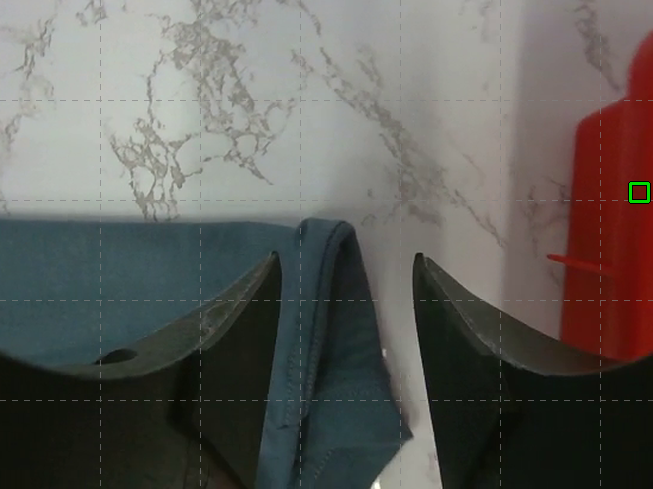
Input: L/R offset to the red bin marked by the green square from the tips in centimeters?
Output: right by 7.6 cm
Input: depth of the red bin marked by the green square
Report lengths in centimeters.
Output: about 11.9 cm
